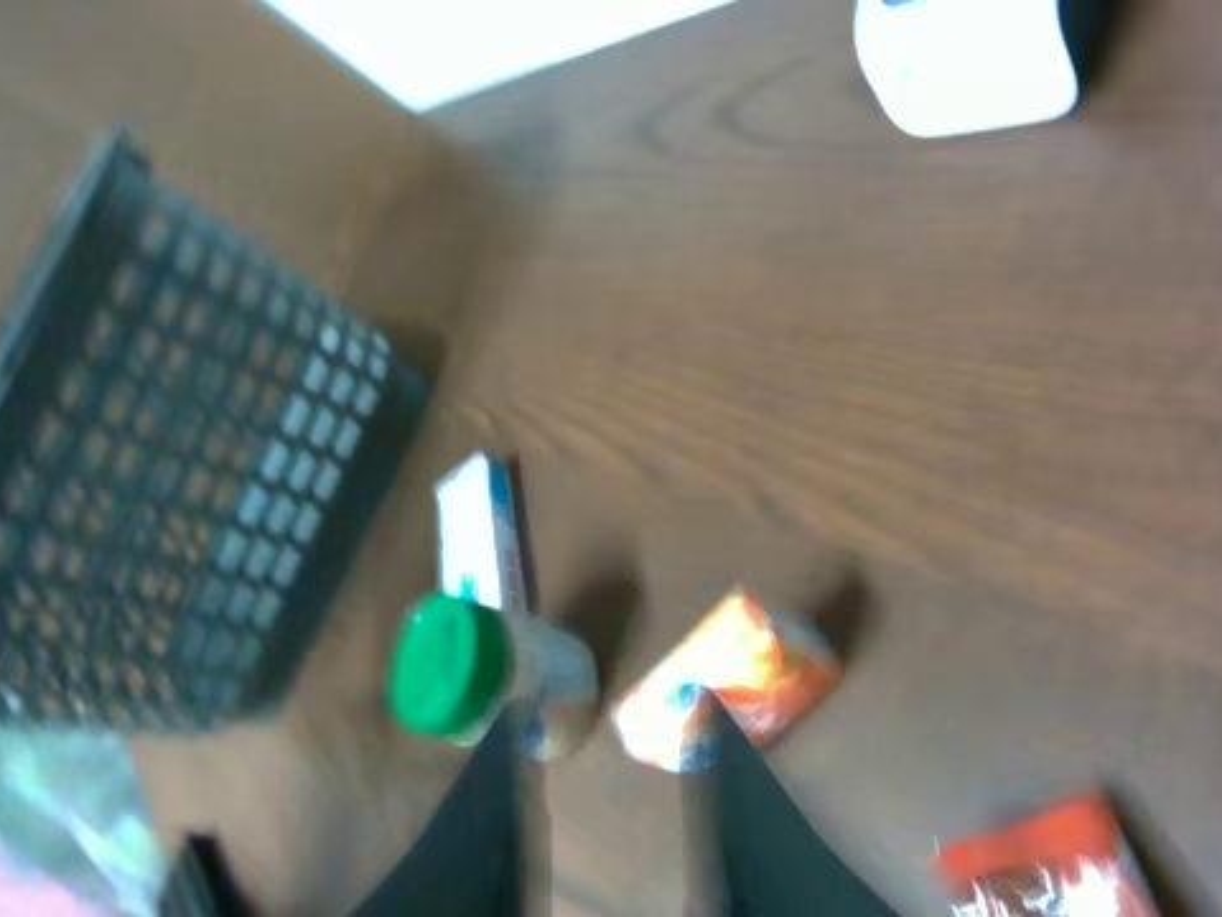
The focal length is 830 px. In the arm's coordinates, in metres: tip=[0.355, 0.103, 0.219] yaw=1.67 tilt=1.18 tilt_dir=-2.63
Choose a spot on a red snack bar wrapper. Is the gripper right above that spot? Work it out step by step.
Red snack bar wrapper: pixel (1039, 867)
Where the gripper would land: (1161, 901)
Offset right in the picture ≈ -0.027 m
Offset up in the picture ≈ 0.010 m
Picture right, in the arm's axes = (cos(yaw), sin(yaw)) = (cos(1.67), sin(1.67)) = (-0.099, 0.995)
Picture up, in the arm's axes = (-sin(yaw), cos(yaw)) = (-0.995, -0.099)
Move = offset right × picture right + offset up × picture up = -0.027 × (-0.099, 0.995) + 0.010 × (-0.995, -0.099) = (-0.007, -0.028) m
New position = tip + move = (0.355, 0.103) + (-0.007, -0.028) = (0.348, 0.075) m
Distance to move = √((-0.007)² + (-0.028)²) = 0.029 m
Lined up (within 0.02 m)? 0.029 ≥ 0.02, so no
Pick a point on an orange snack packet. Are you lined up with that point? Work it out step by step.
Orange snack packet: pixel (749, 658)
Where the gripper would land: (1161, 901)
Offset right in the picture ≈ -0.098 m
Offset up in the picture ≈ 0.082 m
Picture right, in the arm's axes = (cos(yaw), sin(yaw)) = (cos(1.67), sin(1.67)) = (-0.099, 0.995)
Picture up, in the arm's axes = (-sin(yaw), cos(yaw)) = (-0.995, -0.099)
Move = offset right × picture right + offset up × picture up = -0.098 × (-0.099, 0.995) + 0.082 × (-0.995, -0.099) = (-0.072, -0.106) m
New position = tip + move = (0.355, 0.103) + (-0.072, -0.106) = (0.283, -0.003) m
Distance to move = √((-0.072)² + (-0.106)²) = 0.128 m
Lined up (within 0.02 m)? 0.128 ≥ 0.02, so no
